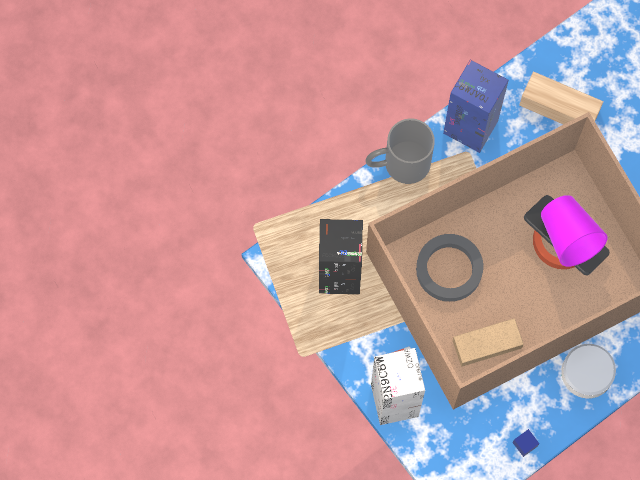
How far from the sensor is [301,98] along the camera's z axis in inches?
166.60

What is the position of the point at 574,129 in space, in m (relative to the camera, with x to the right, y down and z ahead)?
(0.412, -0.179, 3.206)

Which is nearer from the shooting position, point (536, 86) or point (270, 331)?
point (536, 86)

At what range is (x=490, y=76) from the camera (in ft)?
10.36

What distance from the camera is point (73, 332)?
4.09 m

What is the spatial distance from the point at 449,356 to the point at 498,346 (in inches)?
3.30

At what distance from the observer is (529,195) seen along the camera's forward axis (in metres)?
3.31

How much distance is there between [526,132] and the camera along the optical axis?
3345 mm

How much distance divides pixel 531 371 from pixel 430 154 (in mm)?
390

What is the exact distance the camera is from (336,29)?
427.5 centimetres

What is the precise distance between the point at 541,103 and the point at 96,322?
1215 mm

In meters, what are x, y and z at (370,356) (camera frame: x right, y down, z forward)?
(0.083, 0.190, 3.240)

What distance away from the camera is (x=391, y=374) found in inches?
118.52

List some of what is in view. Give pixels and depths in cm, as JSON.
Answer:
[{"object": "block", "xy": [557, 100], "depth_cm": 330.7}]

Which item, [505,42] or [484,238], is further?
[505,42]

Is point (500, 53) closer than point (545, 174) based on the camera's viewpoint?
No

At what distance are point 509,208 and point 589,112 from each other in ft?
0.68

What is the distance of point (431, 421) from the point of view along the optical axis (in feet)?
10.53
